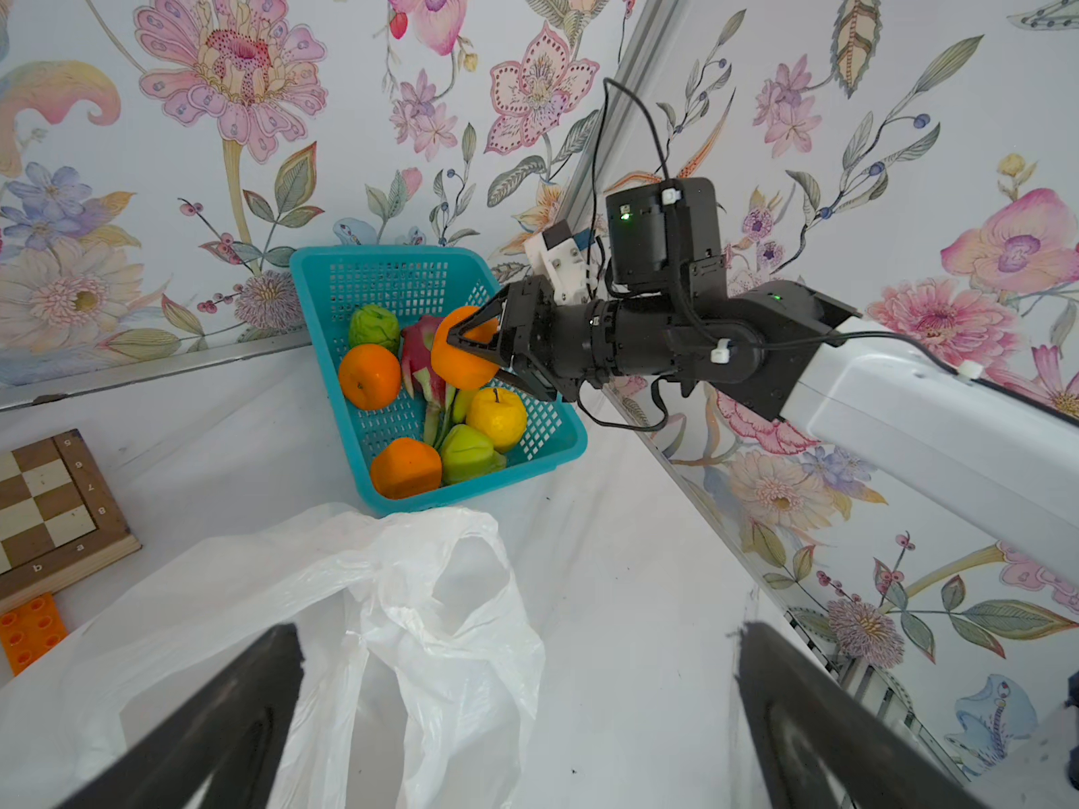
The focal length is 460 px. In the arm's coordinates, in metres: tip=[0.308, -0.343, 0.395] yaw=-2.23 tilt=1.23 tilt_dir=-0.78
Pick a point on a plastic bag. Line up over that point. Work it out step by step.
Plastic bag: at (331, 556)
Spot straight below the gripper: (356, 797)
Gap right in the picture ≈ -0.053 m
Gap up in the picture ≈ 0.098 m
Picture right, in the arm's axes = (cos(yaw), sin(yaw)) = (cos(-2.23), sin(-2.23)) = (-0.612, -0.790)
Picture up, in the arm's axes = (-sin(yaw), cos(yaw)) = (0.790, -0.612)
Move = gap right · picture right + gap up · picture up = -0.053 · (-0.612, -0.790) + 0.098 · (0.790, -0.612) = (0.110, -0.018) m
Goal = tip + move = (0.308, -0.343) + (0.110, -0.018) = (0.418, -0.361) m
Distance to move = √(0.110² + (-0.018)²) = 0.111 m
Lined up to begin with (within 0.02 m)? 0.111 ≥ 0.02, so no
